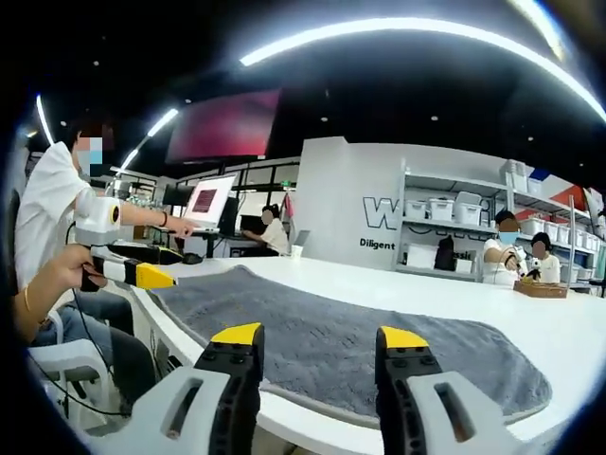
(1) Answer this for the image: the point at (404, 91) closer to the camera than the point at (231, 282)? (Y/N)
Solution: N
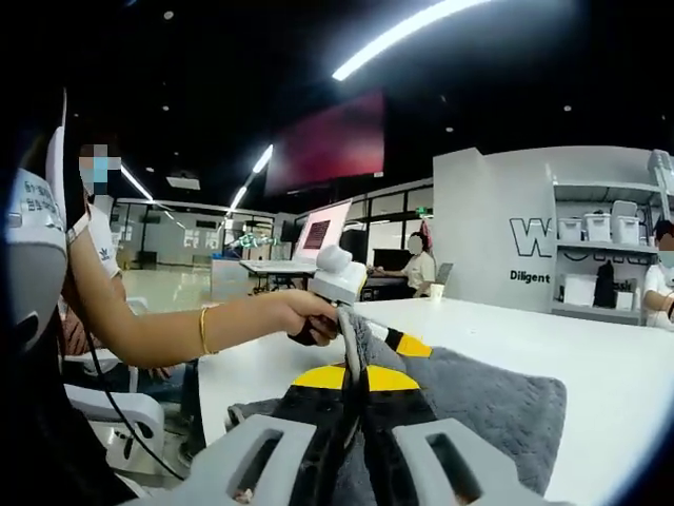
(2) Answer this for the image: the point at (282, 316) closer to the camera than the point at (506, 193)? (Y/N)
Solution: Y
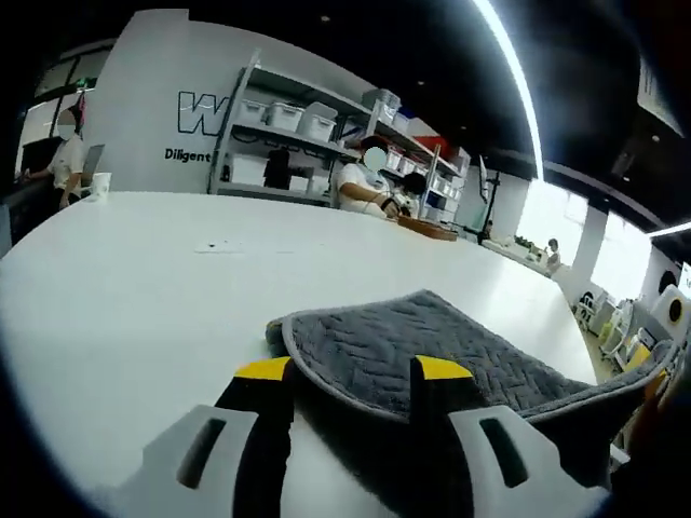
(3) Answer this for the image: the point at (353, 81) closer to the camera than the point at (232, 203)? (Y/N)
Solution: N
